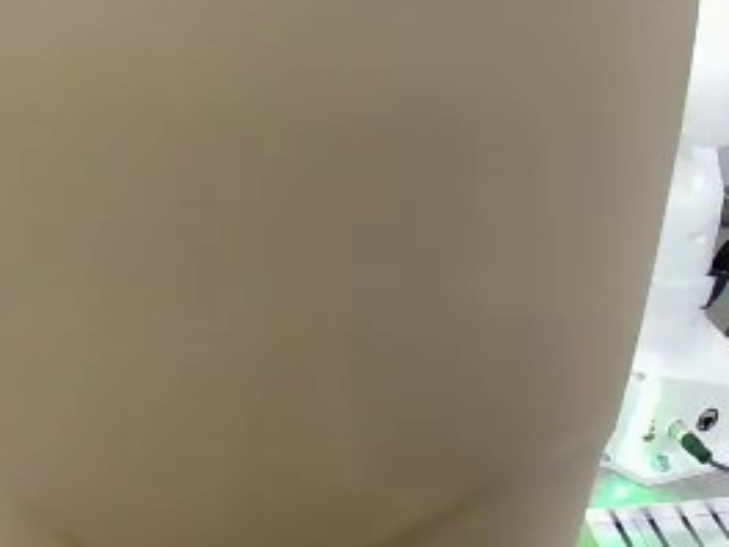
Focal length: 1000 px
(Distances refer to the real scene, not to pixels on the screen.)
Q: How far is the point at [700, 263] to the point at [142, 354]?
A: ~76.8 cm.
Q: From this vantage point, how far off is the point at [158, 404]?
A: ~7.4 cm.
Q: Is the point at [125, 247] in front of the point at [700, 263], as seen from the camera? Yes or no?
A: Yes.
Q: Which of the point at [702, 393] and the point at [142, 354] is at the greater distance from the camera?
A: The point at [702, 393].
Q: Please report the distance between the lens and the point at [227, 506].
A: ~7.9 cm.
Q: What's the spatial distance between the point at [227, 506] and the point at [702, 393]?
A: ~80.5 cm.
